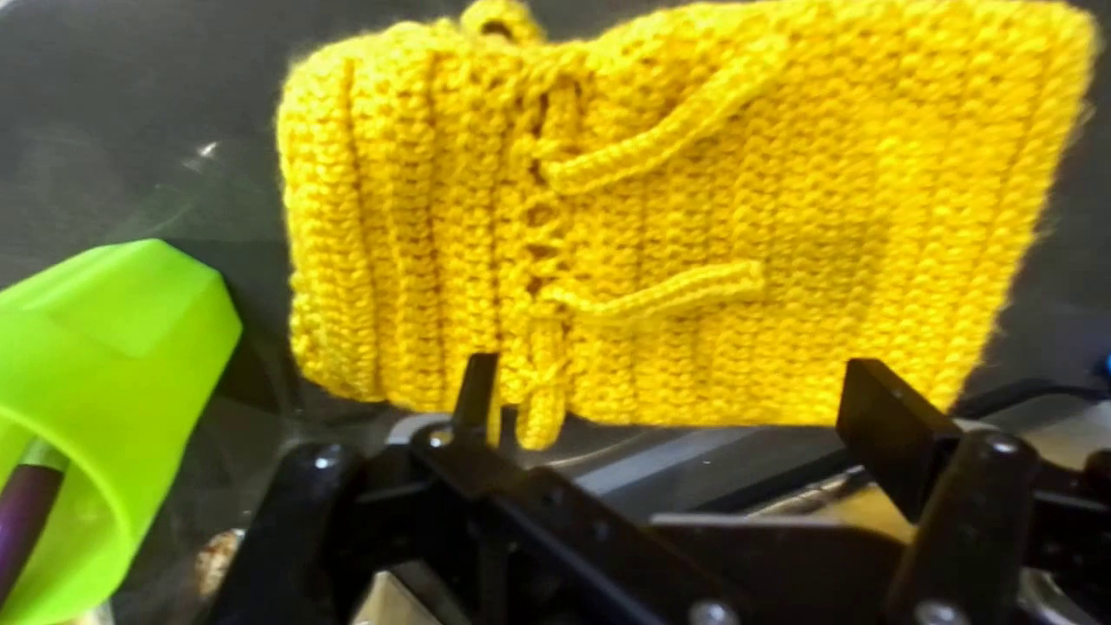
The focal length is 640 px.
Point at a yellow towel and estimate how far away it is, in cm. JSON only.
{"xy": [704, 202], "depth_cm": 20.2}
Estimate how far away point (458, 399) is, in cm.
13.3
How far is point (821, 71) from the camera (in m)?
0.185
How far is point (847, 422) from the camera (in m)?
0.159
